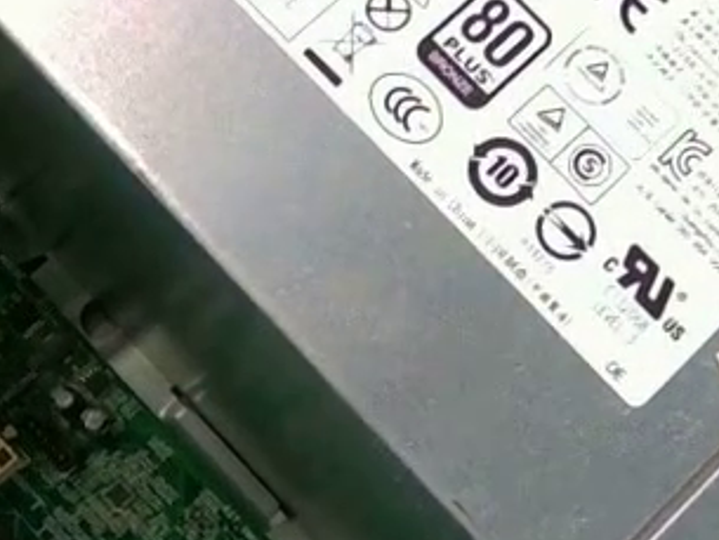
**Question:** Is the point at (133,300) nearer to the camera than the labelled power supply at (489,123), or the other way round? Reply in plain English.
**Answer:** Between the labelled power supply at (489,123) and the point at (133,300), the one that comes first in depth is the labelled power supply at (489,123).

**Question:** How far would I have to move to get from the point at (206,229) to the labelled power supply at (489,123) in a straight line? Reply in plain English.
**Answer:** As the crow flies, the point at (206,229) to the labelled power supply at (489,123) is 1.2 inches.

**Question:** Depth estimate for the point at (258,239), please. Reply in plain English.
**Answer:** The camera depth at the point at (258,239) is 3.5 inches.

**Question:** Estimate depth: the point at (715,319). Reply in plain English.
**Answer:** The point at (715,319) sits 3.7 inches from the camera.

**Question:** Let me know the depth of the point at (246,130). Reply in plain English.
**Answer:** The point at (246,130) has a depth from the camera of 3.6 inches.

